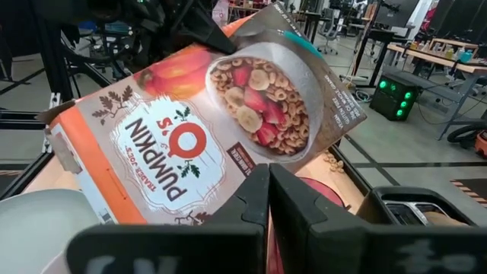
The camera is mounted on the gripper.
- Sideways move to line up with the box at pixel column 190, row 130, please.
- Roughly 6.9 cm to the left.
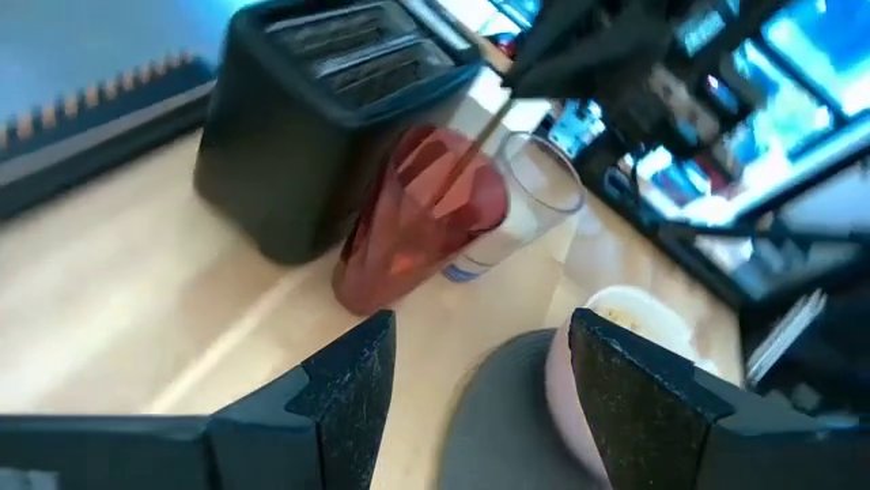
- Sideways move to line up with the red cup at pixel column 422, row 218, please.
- Roughly 2.1 cm to the left.
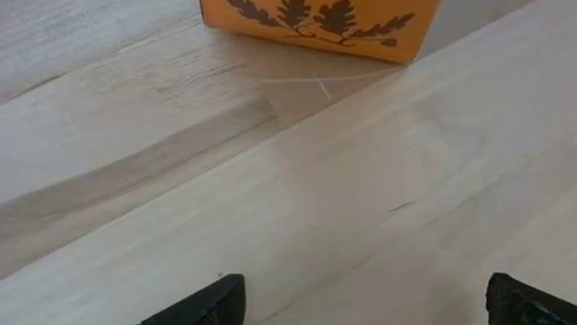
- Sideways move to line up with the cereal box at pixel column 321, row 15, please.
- Roughly 1.1 cm to the left.
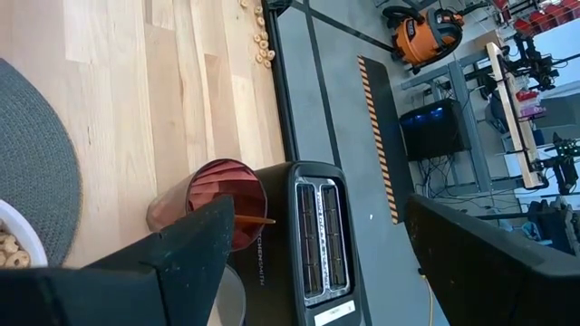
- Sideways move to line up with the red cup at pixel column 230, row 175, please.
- Roughly 7.3 cm to the left.
